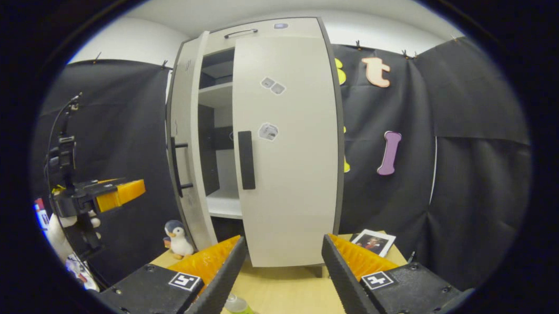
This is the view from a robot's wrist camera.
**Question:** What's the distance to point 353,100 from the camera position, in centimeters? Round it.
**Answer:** 88 cm

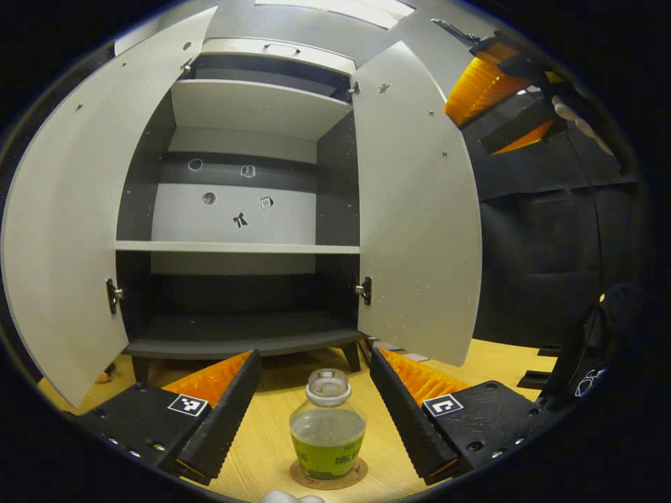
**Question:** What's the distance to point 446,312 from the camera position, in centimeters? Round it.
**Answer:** 27 cm

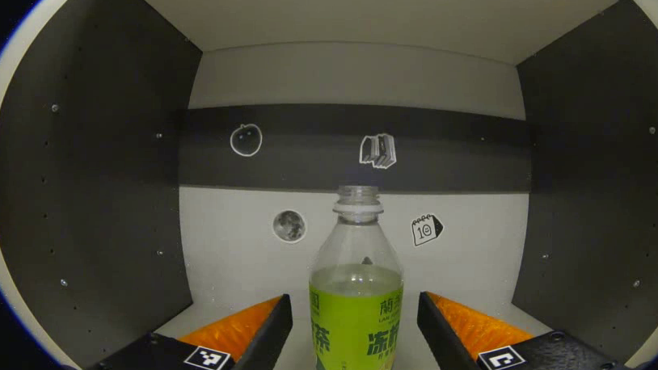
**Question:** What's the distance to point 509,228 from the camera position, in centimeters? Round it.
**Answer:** 28 cm

